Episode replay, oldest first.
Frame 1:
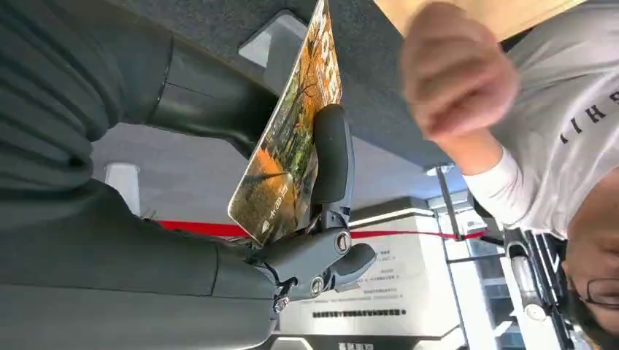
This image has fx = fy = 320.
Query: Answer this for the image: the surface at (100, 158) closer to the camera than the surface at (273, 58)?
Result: no
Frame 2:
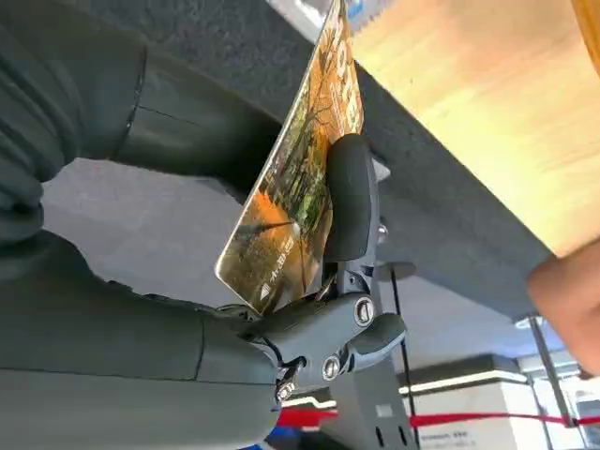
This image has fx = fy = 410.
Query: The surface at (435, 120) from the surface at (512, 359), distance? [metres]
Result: 5.86 meters
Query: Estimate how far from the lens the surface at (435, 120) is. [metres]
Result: 0.29 meters
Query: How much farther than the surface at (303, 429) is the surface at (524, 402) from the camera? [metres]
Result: 3.57 meters
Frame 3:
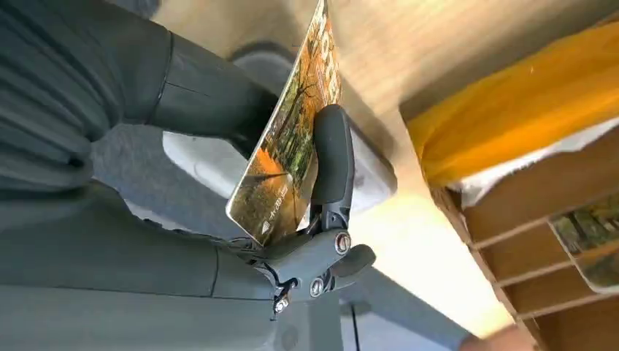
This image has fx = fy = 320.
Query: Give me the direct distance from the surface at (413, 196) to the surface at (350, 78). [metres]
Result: 0.12 meters
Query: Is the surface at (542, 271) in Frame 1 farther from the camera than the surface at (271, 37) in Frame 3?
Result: yes
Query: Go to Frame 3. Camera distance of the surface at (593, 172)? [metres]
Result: 0.13 meters
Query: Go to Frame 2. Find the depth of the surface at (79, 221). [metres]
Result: 1.87 meters
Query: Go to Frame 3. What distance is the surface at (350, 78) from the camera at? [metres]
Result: 0.17 meters
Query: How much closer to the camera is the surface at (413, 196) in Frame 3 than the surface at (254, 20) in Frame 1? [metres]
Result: 1.11 meters
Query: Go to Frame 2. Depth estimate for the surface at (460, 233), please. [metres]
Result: 2.13 meters
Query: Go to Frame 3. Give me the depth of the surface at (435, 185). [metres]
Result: 0.15 meters
